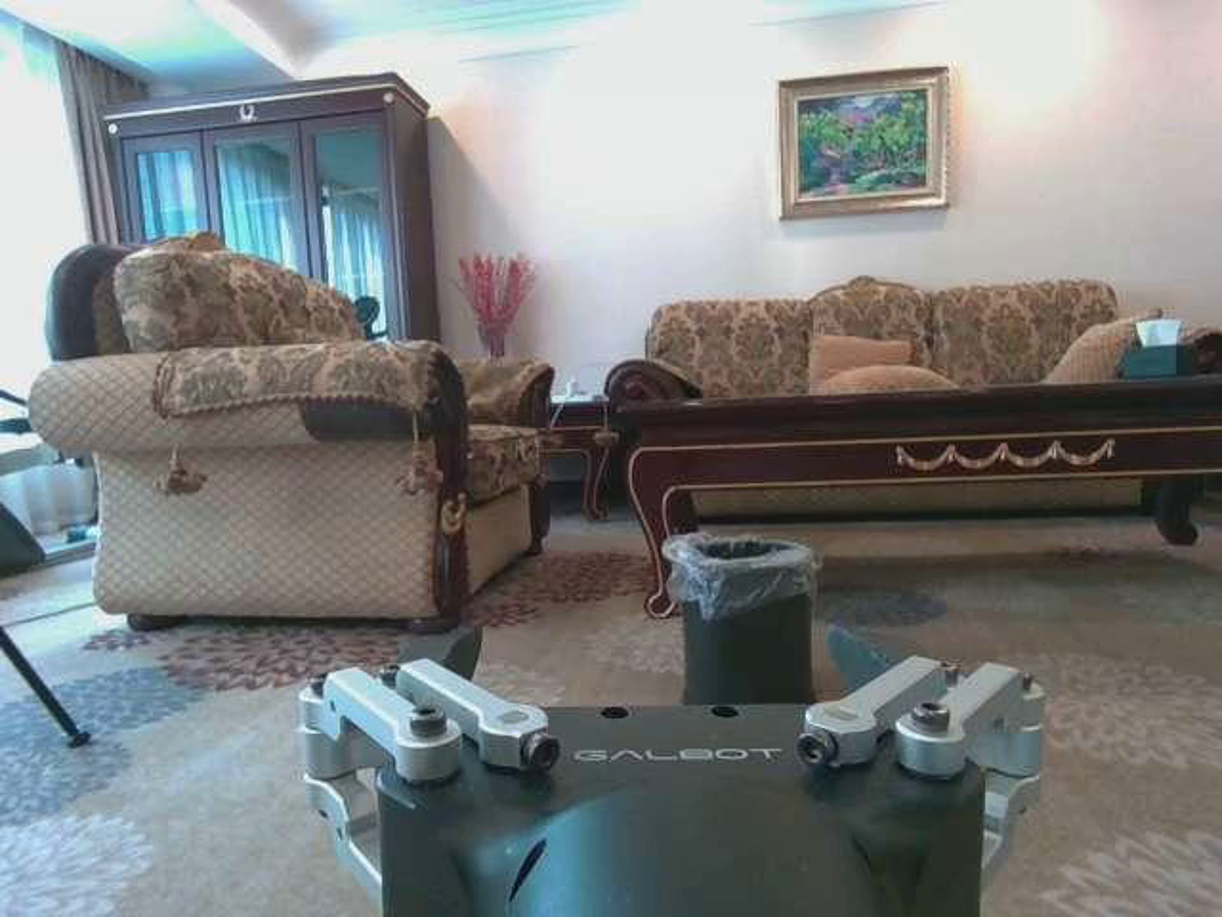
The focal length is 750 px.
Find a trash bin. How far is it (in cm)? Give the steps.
Location: (745, 591)
Endpoints: (684, 618), (810, 618)
Size in pixels = 810 - 684 = 126 px
True size ≈ 20.8 cm
Depth = focal length · true size / size in pixels = 750 · 20.8 / 126 = 123.8 cm
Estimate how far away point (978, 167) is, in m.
3.582
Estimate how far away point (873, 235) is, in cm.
368.6
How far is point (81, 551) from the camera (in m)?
2.901
